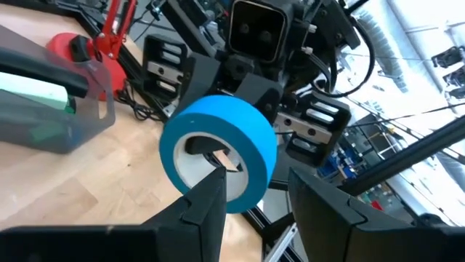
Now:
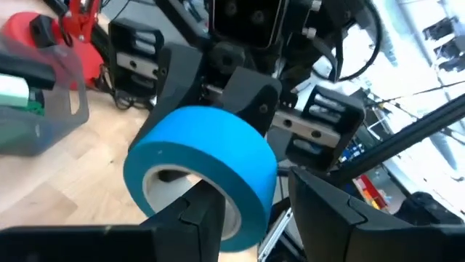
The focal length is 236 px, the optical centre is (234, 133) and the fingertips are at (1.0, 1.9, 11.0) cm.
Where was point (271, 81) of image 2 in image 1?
[275, 85]
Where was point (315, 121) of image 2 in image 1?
[312, 123]
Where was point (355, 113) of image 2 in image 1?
[344, 114]
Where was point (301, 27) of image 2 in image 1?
[301, 45]
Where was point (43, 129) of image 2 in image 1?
[74, 131]
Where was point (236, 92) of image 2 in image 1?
[246, 92]
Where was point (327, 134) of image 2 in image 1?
[321, 132]
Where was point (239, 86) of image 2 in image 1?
[249, 87]
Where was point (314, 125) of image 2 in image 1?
[311, 125]
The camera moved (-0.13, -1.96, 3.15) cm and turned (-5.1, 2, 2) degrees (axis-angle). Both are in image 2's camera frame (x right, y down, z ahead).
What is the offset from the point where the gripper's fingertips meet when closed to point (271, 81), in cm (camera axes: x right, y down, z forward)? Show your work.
In image 1: (275, 85)
Lens distortion: small
Corrected for the turn = (275, 85) rotated by (5.1, -2, -2) degrees = (265, 62)
Parallax in y = 62 - 81 = -19 px
Pixels from centre = 62 - 133 = -71 px
Depth = (focal length * move down - pixels from centre * move ahead) / parallax = (236 * (-1.96) - (-71) * 3.15) / (-19) = (-462.56 - (-223.65)) / (-19) = -238.91 / (-19) = 12.6 cm
Right of the camera = (x - centre x) * depth / focal length = (271 - 234) * 12.6 / 236 = 2.0 cm
Down from the camera = (y - centre y) * depth / focal length = (81 - 133) * 12.6 / 236 = -2.8 cm
Offset = (right, down, depth) - fingertips = (2.0, -2.8, 12.6) - (1.0, 1.9, 11.0) = (1.0, -4.7, 1.6) cm
Between the fingers? no
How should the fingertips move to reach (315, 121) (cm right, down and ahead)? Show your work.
In image 1: (312, 123)
Lens distortion: small
Corrected for the turn = (312, 123) rotated by (5.1, -2, -2) degrees = (303, 99)
Parallax in y = 99 - 121 = -22 px
Pixels from centre = 99 - 133 = -34 px
Depth = (focal length * move down - pixels from centre * move ahead) / parallax = (236 * (-1.96) - (-34) * 3.15) / (-22) = (-462.56 - (-107.1)) / (-22) = -355.46 / (-22) = 16.2 cm
Right of the camera = (x - centre x) * depth / focal length = (315 - 234) * 16.2 / 236 = 5.6 cm
Down from the camera = (y - centre y) * depth / focal length = (121 - 133) * 16.2 / 236 = -0.8 cm
Offset = (right, down, depth) - fingertips = (5.6, -0.8, 16.2) - (1.0, 1.9, 11.0) = (4.6, -2.7, 5.2) cm
Between the fingers? no
